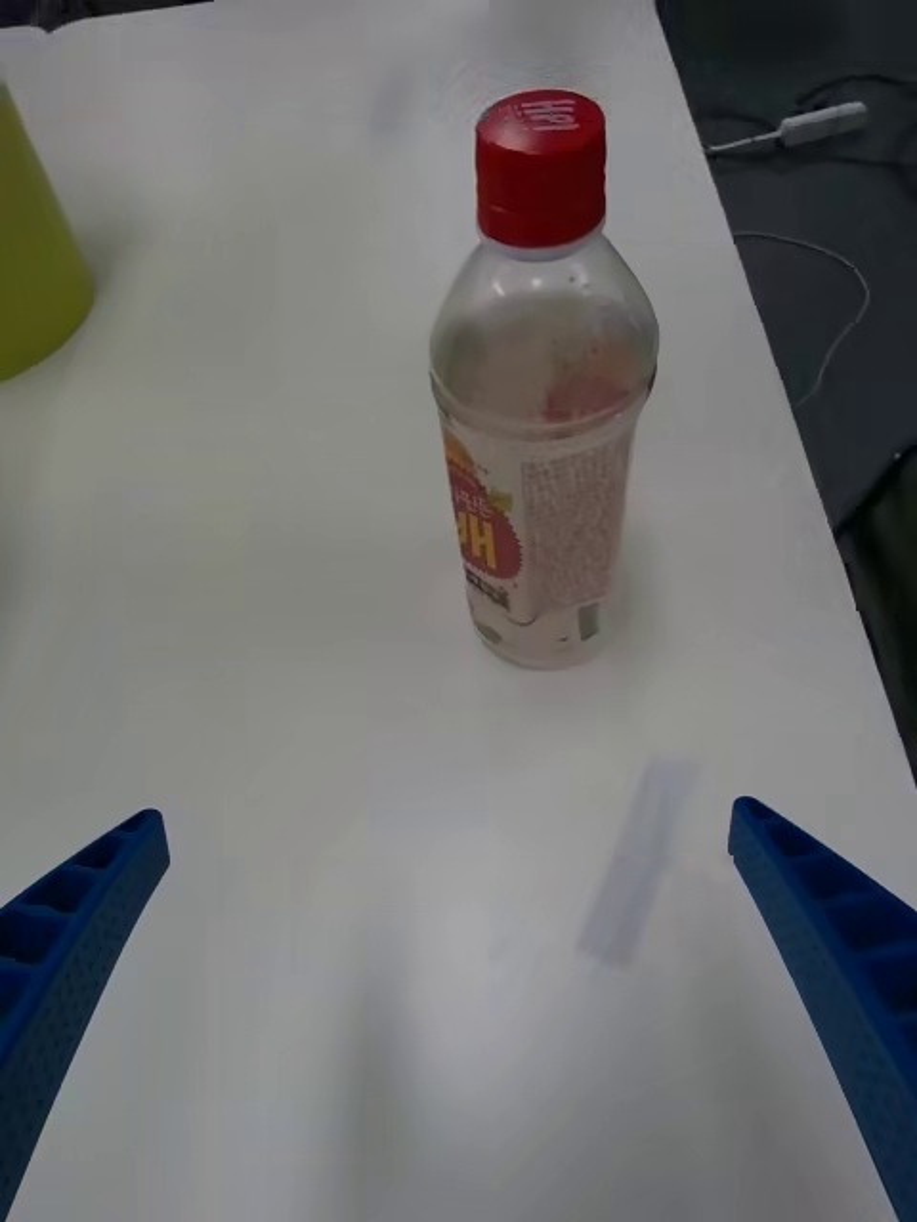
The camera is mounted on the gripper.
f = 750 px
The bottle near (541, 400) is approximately 6.4 cm in width.
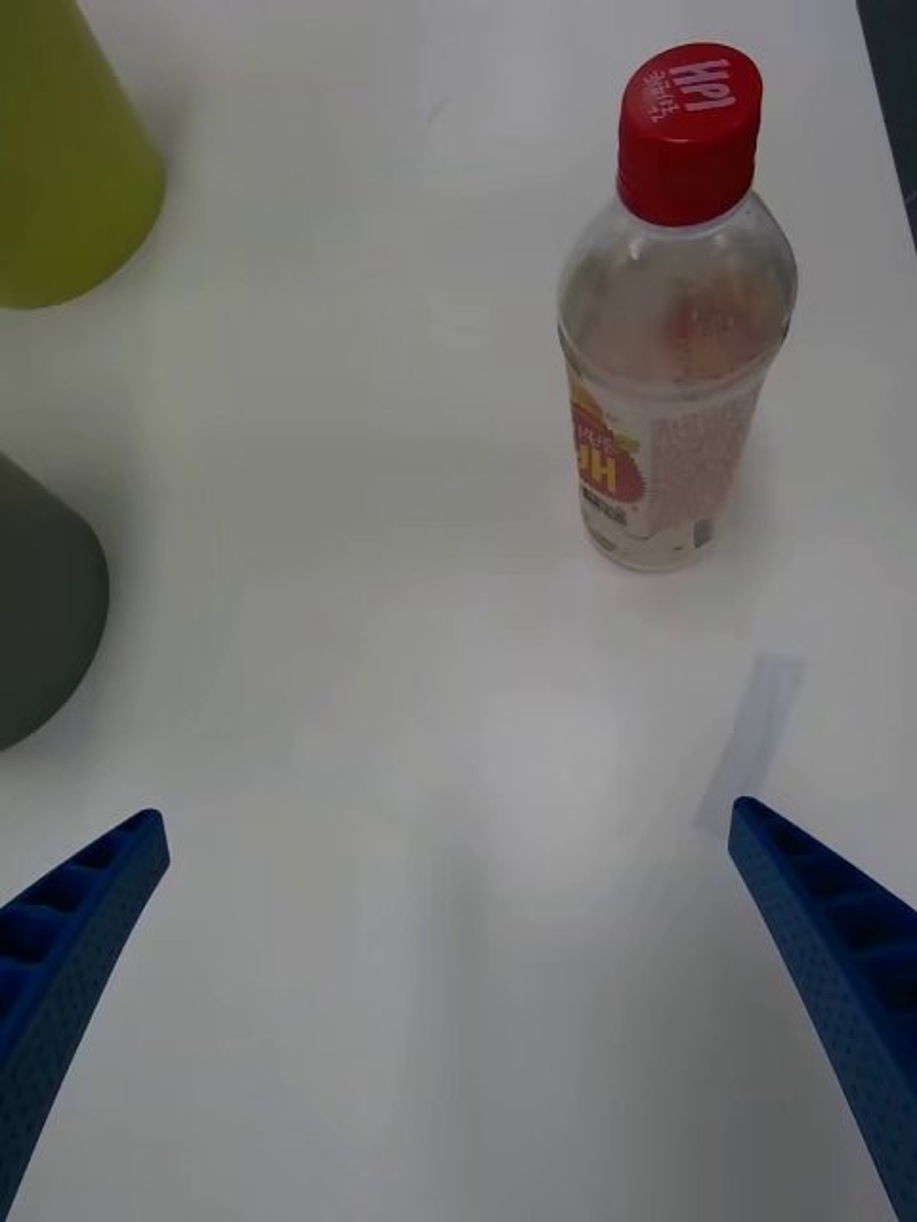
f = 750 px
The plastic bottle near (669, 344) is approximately 6.5 cm in width.
